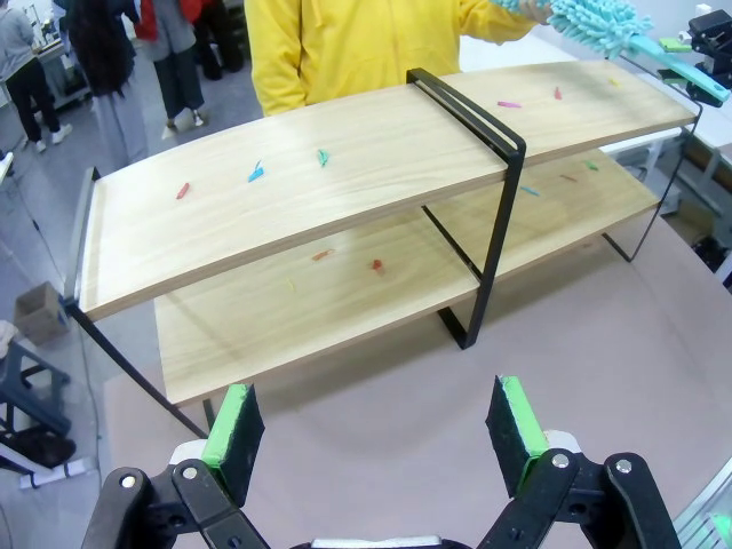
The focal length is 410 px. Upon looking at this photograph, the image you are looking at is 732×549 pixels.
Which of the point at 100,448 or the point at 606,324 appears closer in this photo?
the point at 606,324

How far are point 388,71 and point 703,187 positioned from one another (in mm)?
2593

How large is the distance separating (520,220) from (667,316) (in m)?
0.376

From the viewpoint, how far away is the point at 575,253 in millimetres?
729

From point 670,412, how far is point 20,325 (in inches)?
92.72

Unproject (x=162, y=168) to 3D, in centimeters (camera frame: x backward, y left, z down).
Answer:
(-39.2, 21.4, -11.8)

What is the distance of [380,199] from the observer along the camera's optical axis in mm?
339

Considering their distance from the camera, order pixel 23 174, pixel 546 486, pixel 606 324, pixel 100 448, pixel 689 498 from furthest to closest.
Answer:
1. pixel 23 174
2. pixel 100 448
3. pixel 606 324
4. pixel 689 498
5. pixel 546 486

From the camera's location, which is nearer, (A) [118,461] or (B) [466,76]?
(B) [466,76]

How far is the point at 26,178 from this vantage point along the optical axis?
2.616 metres

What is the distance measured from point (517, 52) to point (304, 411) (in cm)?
142.6

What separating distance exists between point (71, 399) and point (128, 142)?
154.5 cm

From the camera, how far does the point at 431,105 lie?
43.9 centimetres

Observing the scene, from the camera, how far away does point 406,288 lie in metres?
0.505

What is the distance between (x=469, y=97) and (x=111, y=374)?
184.1 cm

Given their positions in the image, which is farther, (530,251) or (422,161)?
(530,251)

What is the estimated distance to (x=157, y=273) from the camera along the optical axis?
0.992 ft

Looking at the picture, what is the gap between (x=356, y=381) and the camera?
602 millimetres

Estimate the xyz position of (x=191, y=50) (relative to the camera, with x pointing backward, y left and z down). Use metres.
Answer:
(-2.279, 1.148, -1.515)

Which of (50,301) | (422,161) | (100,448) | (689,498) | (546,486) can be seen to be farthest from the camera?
(50,301)

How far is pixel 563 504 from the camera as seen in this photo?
8.3cm

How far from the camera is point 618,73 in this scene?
0.517 m

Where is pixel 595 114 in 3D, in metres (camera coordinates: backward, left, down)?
(-0.426, -0.281, -0.203)
